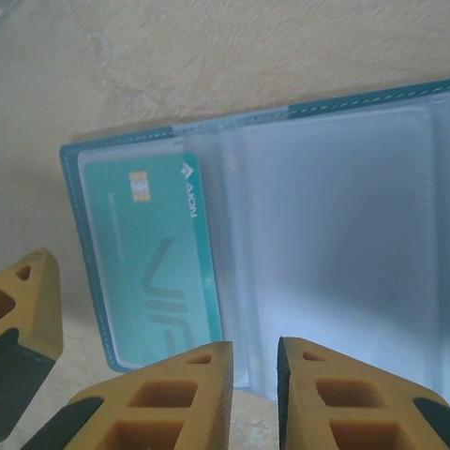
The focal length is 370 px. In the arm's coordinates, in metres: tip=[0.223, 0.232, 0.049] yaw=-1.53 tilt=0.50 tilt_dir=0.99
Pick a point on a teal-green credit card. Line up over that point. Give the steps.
Teal-green credit card: pixel (157, 255)
Going straight down, the gripper lands at: (298, 308)
Error right in the image ≈ -0.058 m
Error up in the image ≈ 0.011 m
Image right, in the arm's axes = (cos(yaw), sin(yaw)) = (cos(-1.53), sin(-1.53)) = (0.041, -0.999)
Image up, in the arm's axes = (-sin(yaw), cos(yaw)) = (0.999, 0.041)
Move = error right × image right + error up × image up = -0.058 × (0.041, -0.999) + 0.011 × (0.999, 0.041) = (0.009, 0.058) m
Target = tip + move = (0.223, 0.232) + (0.009, 0.058) = (0.232, 0.290) m
Length of the move = √(0.009² + 0.058²) = 0.059 m
Lined up before moving (within 0.02 m)? 0.059 ≥ 0.02, so no
